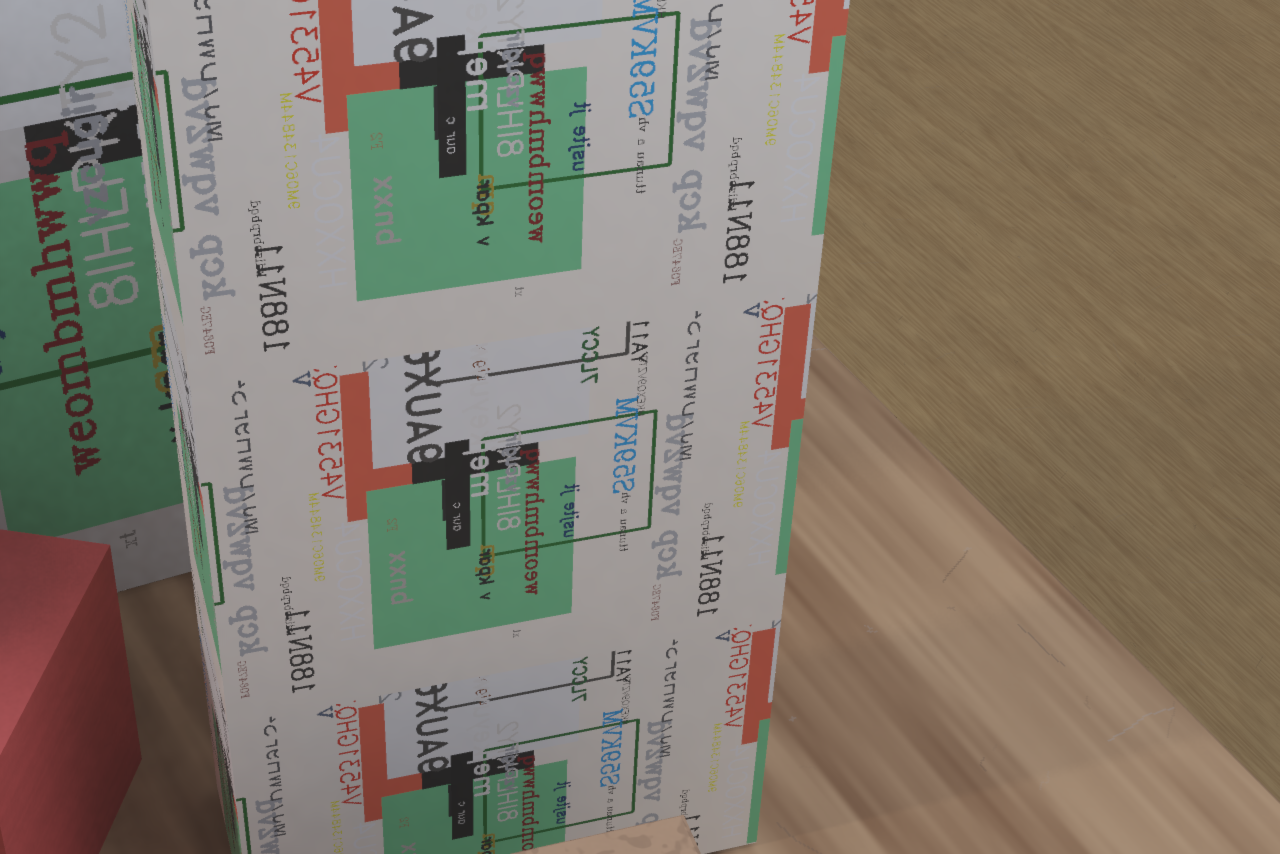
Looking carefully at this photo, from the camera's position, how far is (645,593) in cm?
33.2

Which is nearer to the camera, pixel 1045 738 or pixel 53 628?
pixel 53 628

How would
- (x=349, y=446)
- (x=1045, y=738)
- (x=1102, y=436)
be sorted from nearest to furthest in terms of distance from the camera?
1. (x=349, y=446)
2. (x=1045, y=738)
3. (x=1102, y=436)

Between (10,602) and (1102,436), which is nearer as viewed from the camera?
(10,602)

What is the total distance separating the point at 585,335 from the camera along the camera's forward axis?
0.298 meters

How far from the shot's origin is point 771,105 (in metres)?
0.284

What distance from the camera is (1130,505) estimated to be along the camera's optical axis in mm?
1891

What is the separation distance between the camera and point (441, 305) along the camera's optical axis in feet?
0.944

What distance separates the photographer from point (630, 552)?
32.6 cm

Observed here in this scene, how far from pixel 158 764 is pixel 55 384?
0.226 feet

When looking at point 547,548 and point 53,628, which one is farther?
point 53,628

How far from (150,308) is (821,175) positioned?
0.143 meters

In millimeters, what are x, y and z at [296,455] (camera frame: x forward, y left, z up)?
(296, 46, -4)

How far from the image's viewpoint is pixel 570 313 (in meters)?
0.295

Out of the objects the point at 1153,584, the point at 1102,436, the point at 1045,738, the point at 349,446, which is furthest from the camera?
the point at 1102,436

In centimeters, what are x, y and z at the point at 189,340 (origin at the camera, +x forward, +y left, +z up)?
(27.9, 5.7, 1.1)

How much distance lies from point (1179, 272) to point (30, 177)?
1.920m

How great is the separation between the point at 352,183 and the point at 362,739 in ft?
0.324

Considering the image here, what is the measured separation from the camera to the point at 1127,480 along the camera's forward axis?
1.917 m

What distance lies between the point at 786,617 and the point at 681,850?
0.113m

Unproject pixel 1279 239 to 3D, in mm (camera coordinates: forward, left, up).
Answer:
(2223, -643, 189)

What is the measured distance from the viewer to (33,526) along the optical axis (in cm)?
40.2

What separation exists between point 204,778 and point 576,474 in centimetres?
11.3
